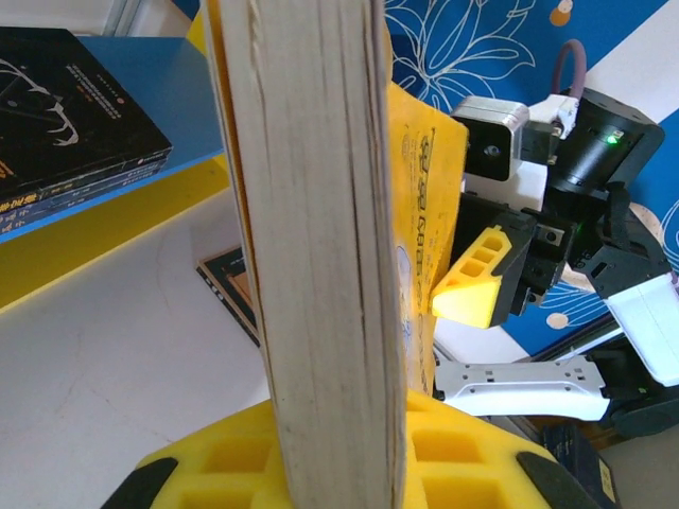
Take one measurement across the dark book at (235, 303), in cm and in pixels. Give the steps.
True span: about 12.7 cm
Edges: (217, 254), (248, 335)
Span in pixels = sqrt((248 - 217)^2 + (335 - 254)^2) = 87 px
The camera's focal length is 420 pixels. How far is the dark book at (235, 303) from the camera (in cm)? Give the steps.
Depth = focal length * true span / span in pixels = 420 * 12.7 / 87 = 61.3 cm
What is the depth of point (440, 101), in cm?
67.0
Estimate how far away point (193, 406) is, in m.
0.46
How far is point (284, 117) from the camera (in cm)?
4.5
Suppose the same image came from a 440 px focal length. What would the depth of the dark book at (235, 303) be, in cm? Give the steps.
Depth = focal length * true span / span in pixels = 440 * 12.7 / 87 = 64.2 cm
